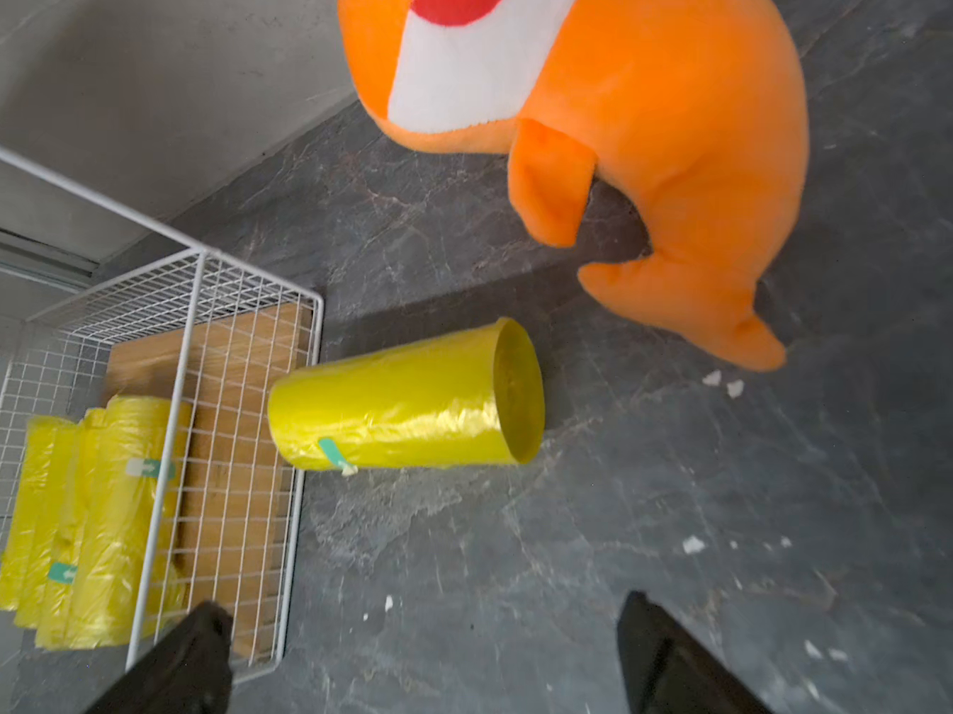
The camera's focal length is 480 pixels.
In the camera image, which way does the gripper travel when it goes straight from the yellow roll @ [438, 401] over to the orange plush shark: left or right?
Right.
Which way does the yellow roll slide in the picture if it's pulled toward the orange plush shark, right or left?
Right.
